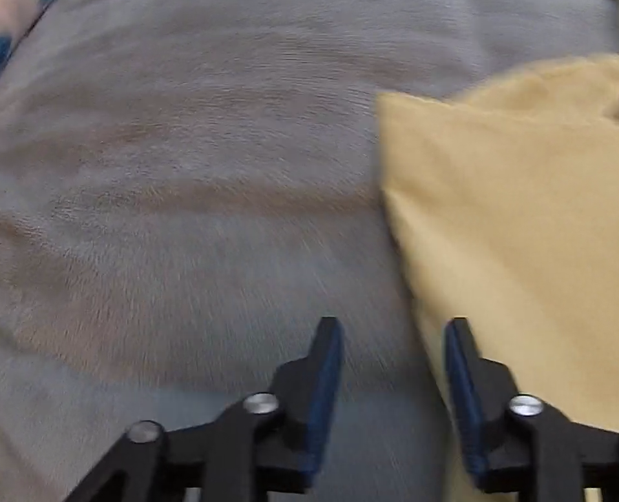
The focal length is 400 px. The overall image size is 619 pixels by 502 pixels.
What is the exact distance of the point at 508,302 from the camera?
5.23 inches

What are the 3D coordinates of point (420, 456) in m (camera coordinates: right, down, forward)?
(0.038, 0.076, 0.129)

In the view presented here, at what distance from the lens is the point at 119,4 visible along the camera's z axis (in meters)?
0.320

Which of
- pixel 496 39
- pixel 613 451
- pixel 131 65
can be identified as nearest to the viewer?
pixel 613 451

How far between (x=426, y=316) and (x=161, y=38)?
0.923ft

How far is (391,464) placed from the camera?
0.425 feet

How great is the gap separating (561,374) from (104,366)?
19.0cm

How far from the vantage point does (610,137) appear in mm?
157

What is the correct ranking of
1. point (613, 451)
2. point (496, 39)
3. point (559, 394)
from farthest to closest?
1. point (496, 39)
2. point (559, 394)
3. point (613, 451)

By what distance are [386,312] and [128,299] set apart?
0.391ft

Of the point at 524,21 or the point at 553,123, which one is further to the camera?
the point at 524,21

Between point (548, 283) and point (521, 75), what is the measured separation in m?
0.136

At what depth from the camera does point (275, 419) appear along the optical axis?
0.079 meters

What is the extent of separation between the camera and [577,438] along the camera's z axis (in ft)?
0.207

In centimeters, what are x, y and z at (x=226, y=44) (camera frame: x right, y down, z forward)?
(-6.3, -14.1, 24.9)

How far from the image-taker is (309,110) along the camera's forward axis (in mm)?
211

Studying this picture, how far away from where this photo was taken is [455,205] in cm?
15.5

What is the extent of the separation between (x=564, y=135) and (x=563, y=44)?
110 millimetres

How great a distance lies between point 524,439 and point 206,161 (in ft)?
0.627

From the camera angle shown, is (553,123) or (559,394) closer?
(559,394)

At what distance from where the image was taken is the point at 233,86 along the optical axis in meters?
0.229

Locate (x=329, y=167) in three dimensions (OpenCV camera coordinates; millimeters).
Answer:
(9, -41, 192)
